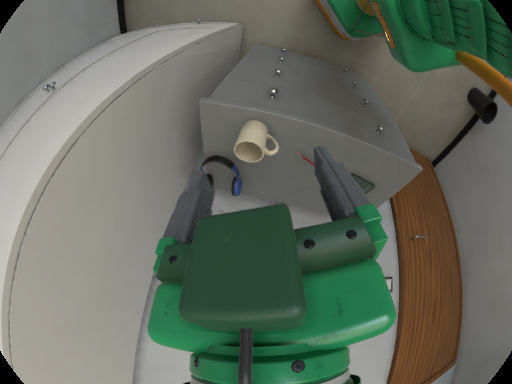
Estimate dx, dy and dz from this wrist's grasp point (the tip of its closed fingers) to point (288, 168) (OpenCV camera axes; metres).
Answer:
(0.111, -0.065, 0.474)

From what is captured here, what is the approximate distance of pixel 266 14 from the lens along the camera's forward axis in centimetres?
77.2

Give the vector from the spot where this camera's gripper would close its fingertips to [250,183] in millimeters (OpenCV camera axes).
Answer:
(-27, -17, 594)

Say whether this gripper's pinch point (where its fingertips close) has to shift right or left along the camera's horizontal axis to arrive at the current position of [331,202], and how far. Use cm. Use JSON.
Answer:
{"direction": "right", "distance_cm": 4.8}

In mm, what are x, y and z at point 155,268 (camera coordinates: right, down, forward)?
(-56, 42, 84)

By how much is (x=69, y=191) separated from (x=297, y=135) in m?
0.565

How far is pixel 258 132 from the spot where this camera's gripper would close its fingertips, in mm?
328

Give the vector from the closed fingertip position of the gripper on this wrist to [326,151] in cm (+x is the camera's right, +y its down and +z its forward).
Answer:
(5.1, -1.3, -2.6)

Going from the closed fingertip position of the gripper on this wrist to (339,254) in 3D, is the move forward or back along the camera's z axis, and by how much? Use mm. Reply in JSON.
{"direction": "back", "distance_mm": 98}

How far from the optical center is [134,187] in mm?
415

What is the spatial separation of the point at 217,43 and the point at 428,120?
1.813 m

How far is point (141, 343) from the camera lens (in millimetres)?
434

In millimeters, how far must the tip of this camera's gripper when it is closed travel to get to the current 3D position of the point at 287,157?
450

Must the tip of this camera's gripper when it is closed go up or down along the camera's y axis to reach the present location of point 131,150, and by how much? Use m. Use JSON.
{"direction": "up", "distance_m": 0.084}

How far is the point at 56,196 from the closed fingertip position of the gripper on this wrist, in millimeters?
333

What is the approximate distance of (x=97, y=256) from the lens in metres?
0.284

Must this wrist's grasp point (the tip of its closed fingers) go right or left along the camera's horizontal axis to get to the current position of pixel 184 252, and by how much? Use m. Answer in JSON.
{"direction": "left", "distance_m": 0.037}

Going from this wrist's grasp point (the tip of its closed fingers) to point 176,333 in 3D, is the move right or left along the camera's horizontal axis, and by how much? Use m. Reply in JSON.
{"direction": "left", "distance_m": 0.032}

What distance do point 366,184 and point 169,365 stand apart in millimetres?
1033

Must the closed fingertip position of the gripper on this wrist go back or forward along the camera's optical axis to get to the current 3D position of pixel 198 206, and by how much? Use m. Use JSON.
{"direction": "back", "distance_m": 0.027}
